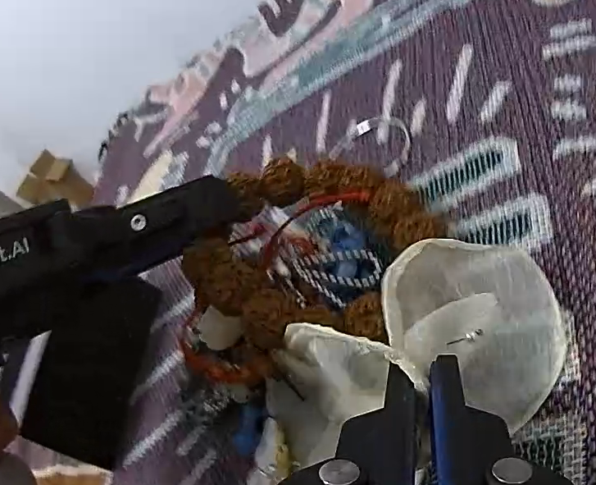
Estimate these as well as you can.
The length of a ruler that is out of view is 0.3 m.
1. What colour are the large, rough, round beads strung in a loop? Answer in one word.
Brown
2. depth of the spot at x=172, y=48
1878 millimetres
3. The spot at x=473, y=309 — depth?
134 millimetres
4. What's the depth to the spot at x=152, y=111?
558 millimetres
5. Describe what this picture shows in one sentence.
Black gripper jaws are by a translucent off-white item, next to a loop of rough brown beads and other small trinkets on a patterned purple cloth.
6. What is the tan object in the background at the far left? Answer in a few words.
A cardboard box
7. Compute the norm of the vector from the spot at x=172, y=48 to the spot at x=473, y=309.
1993 millimetres
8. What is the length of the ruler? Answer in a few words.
0.3 m
